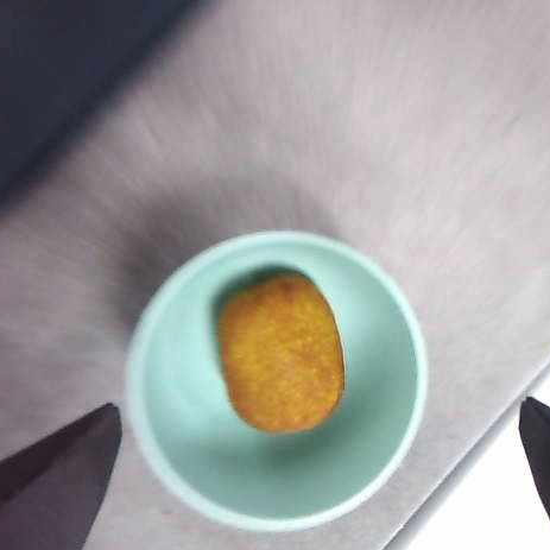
What is the separation between the fingertips and the yellow-brown fruit near (282, 353)?
Answer: About 4.3 in
